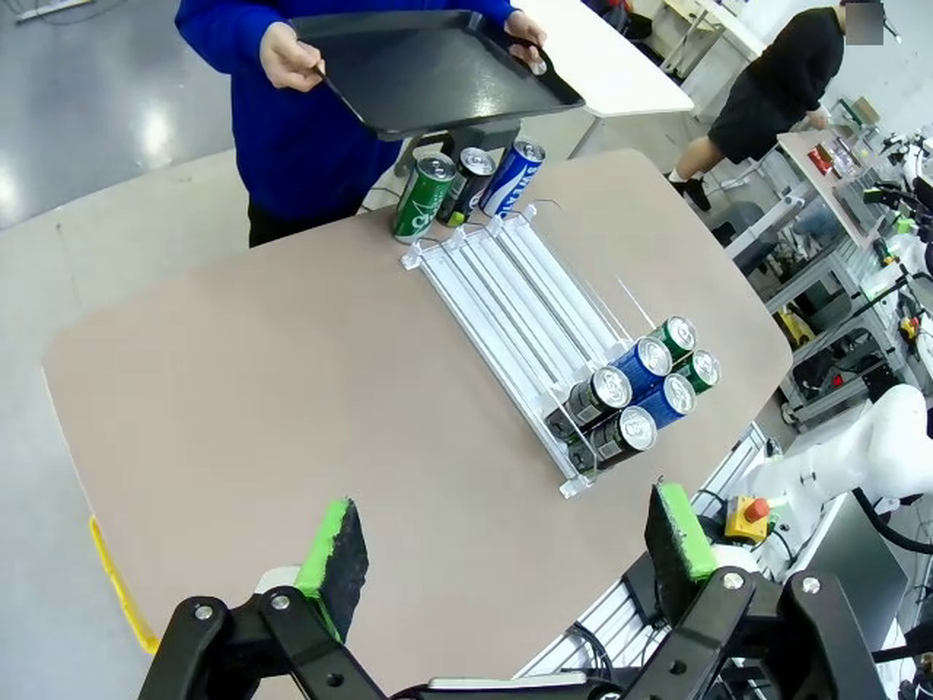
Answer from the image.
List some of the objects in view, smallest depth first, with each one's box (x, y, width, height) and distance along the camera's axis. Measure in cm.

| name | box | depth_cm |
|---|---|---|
| white table | [44, 150, 746, 538] | 51.1 |
| black soda can | [569, 405, 88, 69] | 55.4 |
| black soda can | [545, 366, 88, 74] | 57.0 |
| blue soda can | [637, 373, 60, 57] | 58.0 |
| blue soda can | [612, 337, 60, 64] | 59.0 |
| green soda can | [394, 153, 62, 89] | 60.9 |
| green soda can | [675, 350, 47, 45] | 62.2 |
| green soda can | [649, 316, 46, 46] | 63.0 |
| black soda can | [437, 147, 59, 81] | 66.3 |
| blue soda can | [480, 137, 65, 79] | 70.7 |
| white can rack | [402, 201, 231, 296] | 72.9 |
| yellow emergency stop box | [725, 496, 43, 46] | 83.4 |
| white table | [513, 0, 181, 158] | 125.2 |
| white table | [726, 130, 152, 130] | 168.4 |

